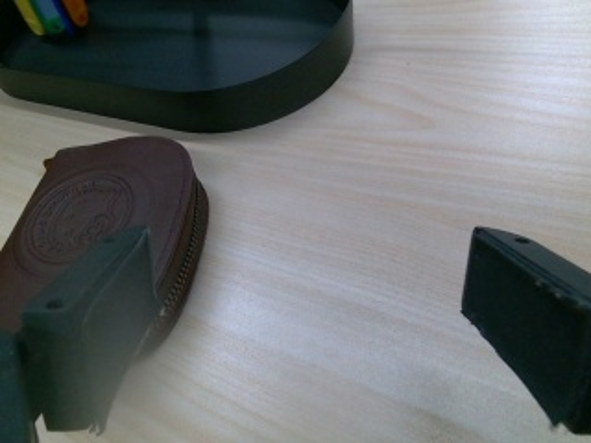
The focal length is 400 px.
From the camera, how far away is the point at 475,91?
21.3 cm

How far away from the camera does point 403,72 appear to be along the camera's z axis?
0.753ft

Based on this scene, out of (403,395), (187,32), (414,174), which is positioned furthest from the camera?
(187,32)

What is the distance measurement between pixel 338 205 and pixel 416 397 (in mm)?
84

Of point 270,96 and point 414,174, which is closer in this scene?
point 414,174

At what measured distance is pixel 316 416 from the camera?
13.6 cm

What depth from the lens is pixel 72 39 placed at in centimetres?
31.3

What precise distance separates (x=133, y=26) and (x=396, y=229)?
0.267m

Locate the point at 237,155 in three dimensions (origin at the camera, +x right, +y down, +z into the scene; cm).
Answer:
(-3.1, -3.5, 21.1)

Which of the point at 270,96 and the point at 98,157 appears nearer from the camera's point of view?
the point at 98,157

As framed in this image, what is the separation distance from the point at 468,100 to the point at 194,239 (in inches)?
6.07

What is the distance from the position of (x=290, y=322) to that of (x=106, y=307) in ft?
0.310

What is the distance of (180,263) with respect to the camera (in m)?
0.156

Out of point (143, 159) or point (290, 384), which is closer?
point (290, 384)

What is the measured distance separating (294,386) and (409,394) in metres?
0.039

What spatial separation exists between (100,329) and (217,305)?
0.097 meters

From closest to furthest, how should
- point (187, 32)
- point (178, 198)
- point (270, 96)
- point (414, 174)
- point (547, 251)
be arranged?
1. point (547, 251)
2. point (178, 198)
3. point (414, 174)
4. point (270, 96)
5. point (187, 32)

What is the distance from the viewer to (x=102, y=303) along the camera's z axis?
69mm

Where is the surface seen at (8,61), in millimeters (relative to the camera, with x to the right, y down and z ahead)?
(-234, -130, 311)

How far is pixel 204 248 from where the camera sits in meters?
0.181

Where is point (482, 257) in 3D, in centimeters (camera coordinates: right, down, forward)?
(4.2, 0.8, 9.2)

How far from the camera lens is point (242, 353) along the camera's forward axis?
152 millimetres

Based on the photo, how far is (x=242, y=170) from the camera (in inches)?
8.05
